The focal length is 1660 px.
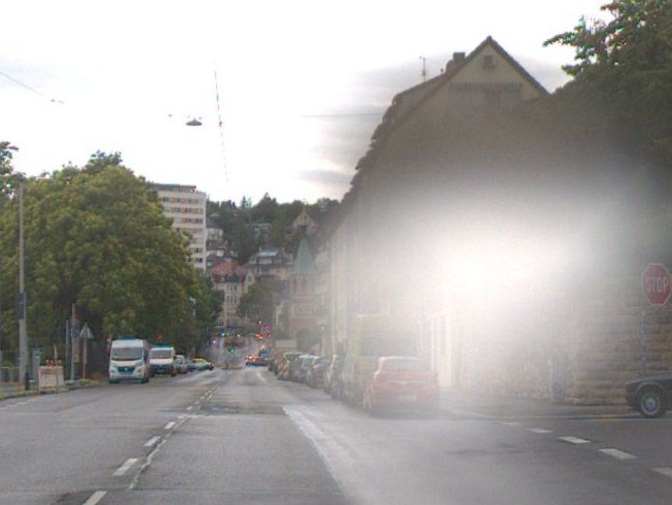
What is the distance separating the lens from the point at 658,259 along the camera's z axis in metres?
39.0

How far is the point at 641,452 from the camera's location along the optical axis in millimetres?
22768

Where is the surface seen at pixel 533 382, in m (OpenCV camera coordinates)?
(5.48, 3.45, 46.01)

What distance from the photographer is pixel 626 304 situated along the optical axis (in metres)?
39.2

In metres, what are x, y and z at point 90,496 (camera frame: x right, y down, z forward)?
(-2.52, 2.38, 16.91)

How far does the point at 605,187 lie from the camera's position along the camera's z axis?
40.9m

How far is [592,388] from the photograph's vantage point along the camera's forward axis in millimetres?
39568

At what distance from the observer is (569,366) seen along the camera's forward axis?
4104 cm

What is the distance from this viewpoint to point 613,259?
131 ft

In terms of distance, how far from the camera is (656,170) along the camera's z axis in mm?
42056

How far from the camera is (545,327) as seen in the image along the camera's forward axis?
45026 millimetres

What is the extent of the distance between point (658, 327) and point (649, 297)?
2.65m

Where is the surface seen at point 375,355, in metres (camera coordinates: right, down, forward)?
(1.08, 2.70, 45.71)
